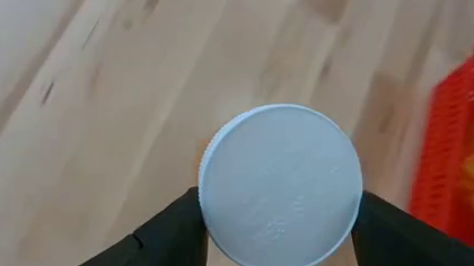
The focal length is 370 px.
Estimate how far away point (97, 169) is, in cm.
24.0
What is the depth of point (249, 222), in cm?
9.6
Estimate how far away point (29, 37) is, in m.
0.24
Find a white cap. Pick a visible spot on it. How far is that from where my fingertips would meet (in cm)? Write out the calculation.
Where the fingertips would meet: pixel (285, 210), depth: about 11.0 cm
White cap: pixel (280, 175), depth: about 9.7 cm
Forward = object depth - fingertip depth = 9.7 - 11.0 = -1.3 cm
Right of the fingertips: about -0.3 cm
Down from the fingertips: about -1.1 cm
Total distance = sqrt(forward^2 + right^2 + down^2) = sqrt((-1.3)^2 + (-0.3)^2 + (-1.1)^2) = 1.7 cm
